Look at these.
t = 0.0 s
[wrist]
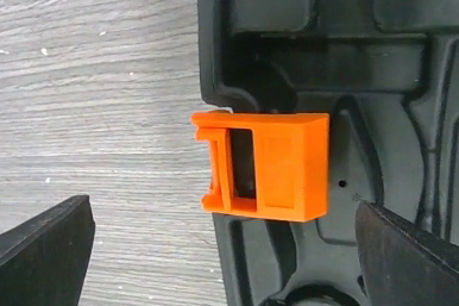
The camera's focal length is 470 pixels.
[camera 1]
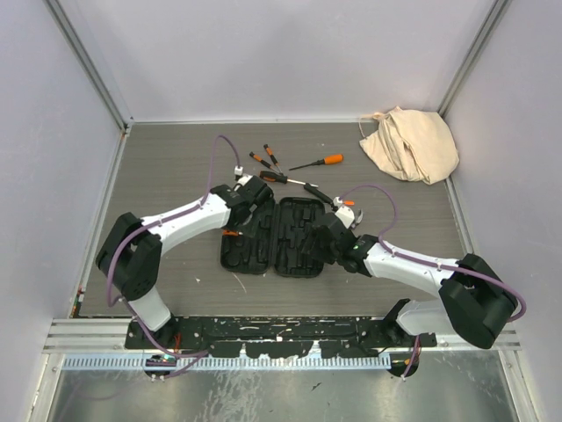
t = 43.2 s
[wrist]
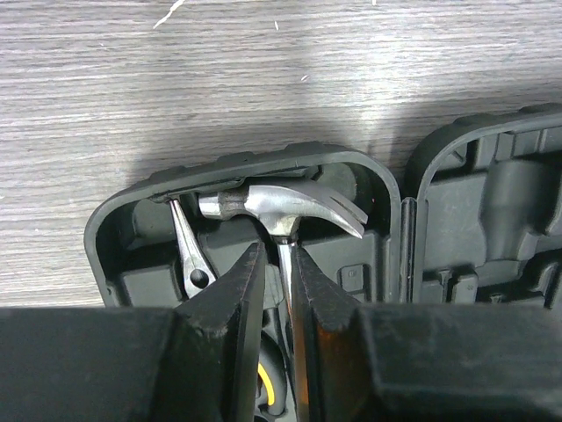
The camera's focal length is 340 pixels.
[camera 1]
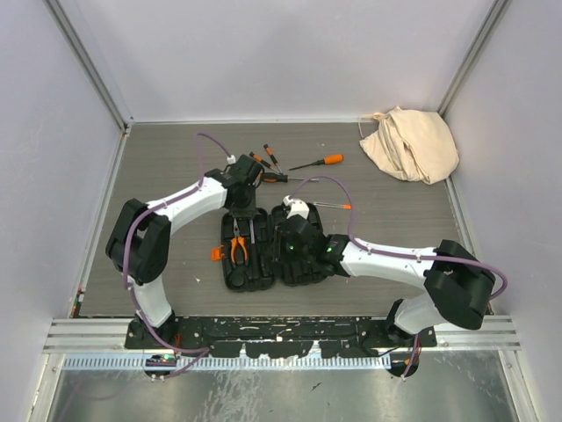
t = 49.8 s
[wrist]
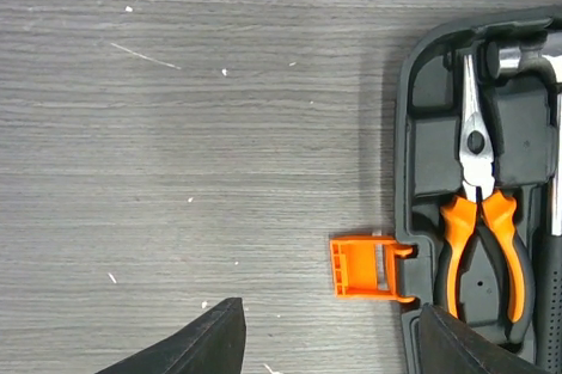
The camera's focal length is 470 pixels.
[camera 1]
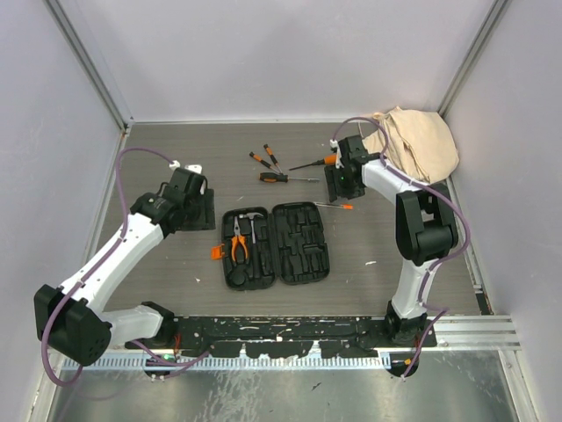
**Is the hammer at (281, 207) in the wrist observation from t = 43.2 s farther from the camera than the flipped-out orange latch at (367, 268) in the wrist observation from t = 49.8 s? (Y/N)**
N

